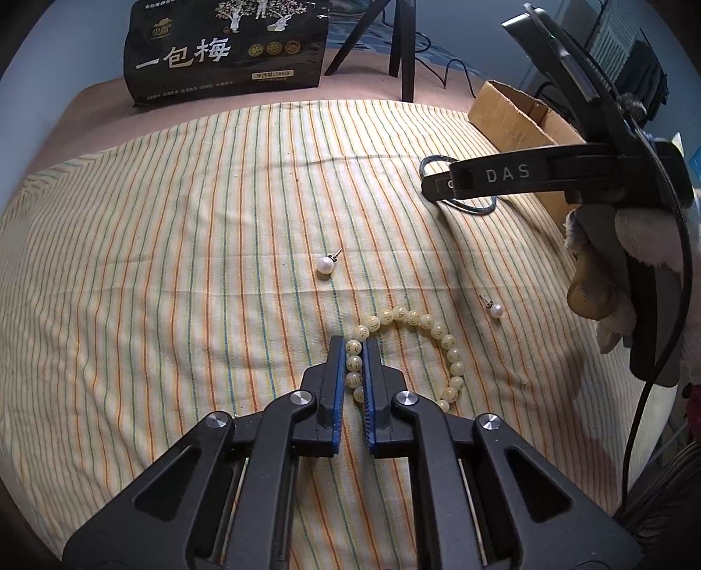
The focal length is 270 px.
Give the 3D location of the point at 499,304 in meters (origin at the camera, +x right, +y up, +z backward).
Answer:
(0.090, -0.017, -0.146)

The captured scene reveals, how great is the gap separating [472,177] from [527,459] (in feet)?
0.373

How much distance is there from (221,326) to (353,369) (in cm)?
6.4

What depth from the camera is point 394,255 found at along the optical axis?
0.490 ft

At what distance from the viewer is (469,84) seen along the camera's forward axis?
0.396 metres

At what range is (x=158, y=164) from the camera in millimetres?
154

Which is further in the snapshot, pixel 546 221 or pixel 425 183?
pixel 546 221

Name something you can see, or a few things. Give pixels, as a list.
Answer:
- bead bracelet (412, 318)

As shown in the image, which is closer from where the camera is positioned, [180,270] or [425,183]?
[180,270]

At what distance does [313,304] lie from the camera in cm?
12.8

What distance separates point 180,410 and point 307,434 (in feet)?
0.236

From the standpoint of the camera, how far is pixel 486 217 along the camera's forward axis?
0.182 meters

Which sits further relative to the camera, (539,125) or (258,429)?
(539,125)

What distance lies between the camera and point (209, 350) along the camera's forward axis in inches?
4.20

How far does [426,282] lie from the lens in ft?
0.474

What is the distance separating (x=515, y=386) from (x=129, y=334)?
208 millimetres

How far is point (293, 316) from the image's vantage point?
0.123m

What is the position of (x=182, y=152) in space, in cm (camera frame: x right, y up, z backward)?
(-13.1, 9.6, -16.3)
